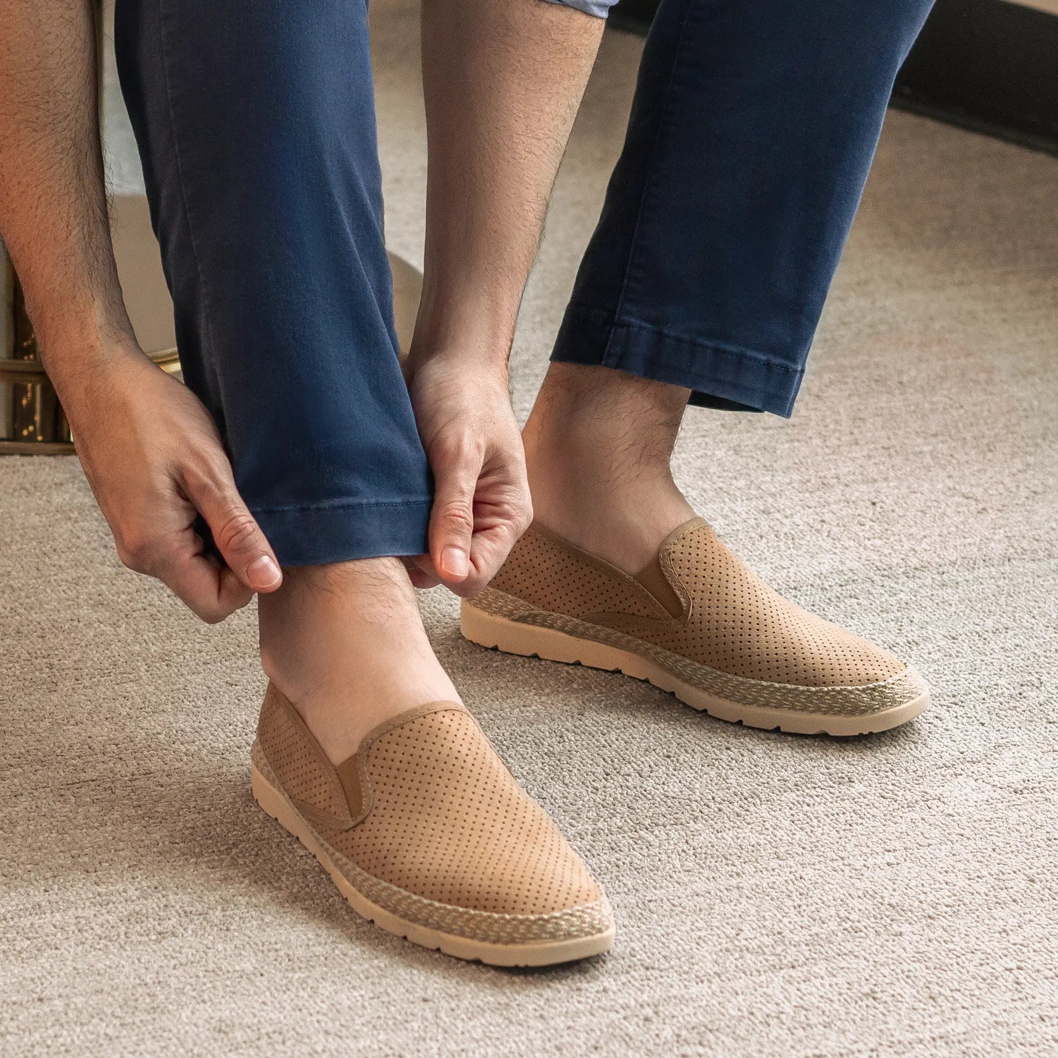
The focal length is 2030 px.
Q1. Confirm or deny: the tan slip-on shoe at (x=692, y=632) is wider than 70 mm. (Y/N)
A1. Y

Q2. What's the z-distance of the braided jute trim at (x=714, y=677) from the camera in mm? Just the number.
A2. 1171

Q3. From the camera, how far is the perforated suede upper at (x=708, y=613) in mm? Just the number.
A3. 1175

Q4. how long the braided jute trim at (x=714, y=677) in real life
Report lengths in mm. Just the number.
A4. 260

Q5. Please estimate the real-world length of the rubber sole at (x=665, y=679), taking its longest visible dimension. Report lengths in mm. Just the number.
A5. 273

